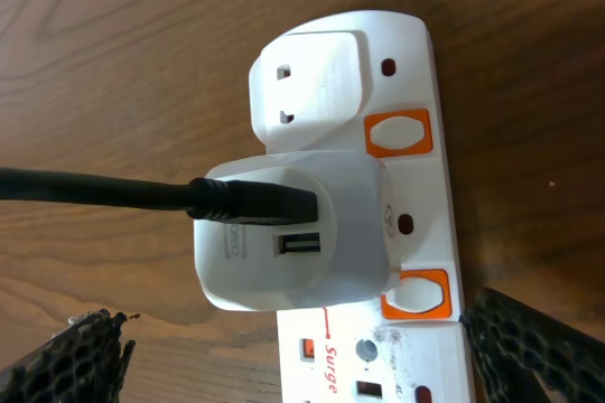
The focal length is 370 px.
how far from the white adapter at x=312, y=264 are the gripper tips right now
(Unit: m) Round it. 0.02 m.
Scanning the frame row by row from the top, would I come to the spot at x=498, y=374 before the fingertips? No.
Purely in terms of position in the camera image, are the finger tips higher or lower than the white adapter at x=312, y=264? Lower.
